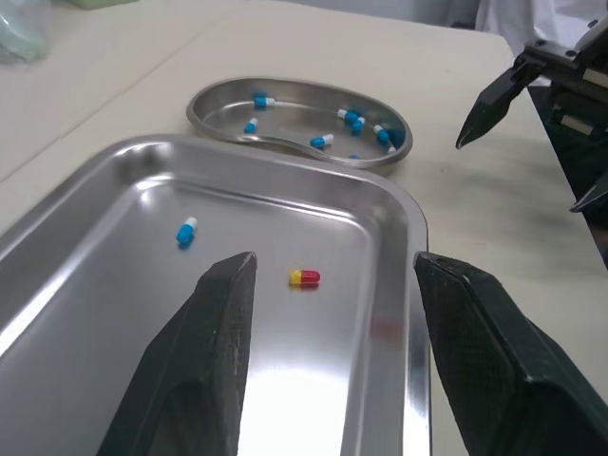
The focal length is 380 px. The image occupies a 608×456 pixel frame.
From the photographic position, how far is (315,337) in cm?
18.5

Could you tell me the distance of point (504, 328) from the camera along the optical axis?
64 mm

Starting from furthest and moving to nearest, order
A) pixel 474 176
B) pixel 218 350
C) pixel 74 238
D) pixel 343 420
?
pixel 474 176
pixel 74 238
pixel 343 420
pixel 218 350

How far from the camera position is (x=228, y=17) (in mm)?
509

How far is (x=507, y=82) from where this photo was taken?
9.82 inches

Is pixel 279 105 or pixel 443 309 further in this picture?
pixel 279 105

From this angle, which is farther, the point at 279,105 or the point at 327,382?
the point at 279,105

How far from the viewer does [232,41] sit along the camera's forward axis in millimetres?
450

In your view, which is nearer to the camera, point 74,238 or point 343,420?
point 343,420

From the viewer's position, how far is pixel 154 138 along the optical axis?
0.249 meters

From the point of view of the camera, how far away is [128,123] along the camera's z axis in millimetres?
304

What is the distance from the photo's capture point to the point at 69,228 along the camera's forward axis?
0.203 meters

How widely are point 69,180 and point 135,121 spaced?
0.113 meters

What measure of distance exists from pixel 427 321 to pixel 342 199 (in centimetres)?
15.6

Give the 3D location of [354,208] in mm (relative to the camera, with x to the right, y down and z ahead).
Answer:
(31, -12, 242)

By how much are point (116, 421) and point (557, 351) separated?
2.78 inches

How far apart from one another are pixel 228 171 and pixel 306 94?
0.135 metres

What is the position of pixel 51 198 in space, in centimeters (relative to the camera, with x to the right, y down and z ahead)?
(-13.8, -1.6, 20.2)

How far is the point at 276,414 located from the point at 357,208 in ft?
0.432

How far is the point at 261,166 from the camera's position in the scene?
0.805 feet

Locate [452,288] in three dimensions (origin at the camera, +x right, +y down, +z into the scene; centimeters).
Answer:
(3.1, 1.3, 7.9)

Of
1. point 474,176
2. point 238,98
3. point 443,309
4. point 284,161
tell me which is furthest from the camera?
point 238,98

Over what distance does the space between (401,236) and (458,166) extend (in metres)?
0.126
